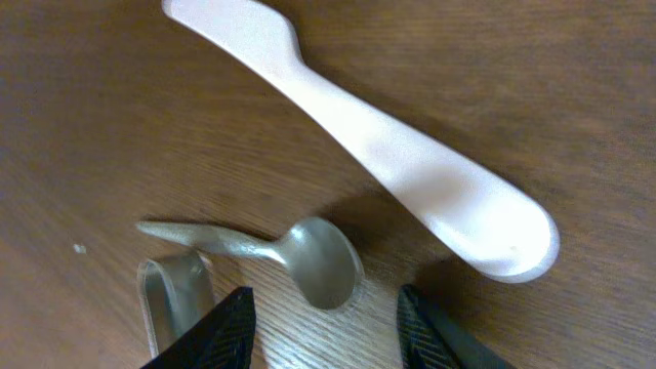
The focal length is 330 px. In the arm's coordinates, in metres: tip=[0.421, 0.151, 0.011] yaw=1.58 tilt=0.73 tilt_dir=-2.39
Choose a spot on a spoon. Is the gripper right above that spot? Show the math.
Spoon: at (315, 252)
Going straight down, the gripper lands at: (354, 289)
Offset right in the image ≈ -0.015 m
Offset up in the image ≈ 0.011 m
Image right, in the arm's axes = (cos(yaw), sin(yaw)) = (cos(1.58), sin(1.58)) = (-0.009, 1.000)
Image up, in the arm's axes = (-sin(yaw), cos(yaw)) = (-1.000, -0.009)
Move = offset right * image right + offset up * image up = -0.015 * (-0.009, 1.000) + 0.011 * (-1.000, -0.009) = (-0.011, -0.015) m
Goal = tip + move = (0.421, 0.151) + (-0.011, -0.015) = (0.410, 0.136) m
Length of the move = sqrt((-0.011)^2 + (-0.015)^2) = 0.019 m
Lined up (within 0.02 m)? 0.019 < 0.02, so yes
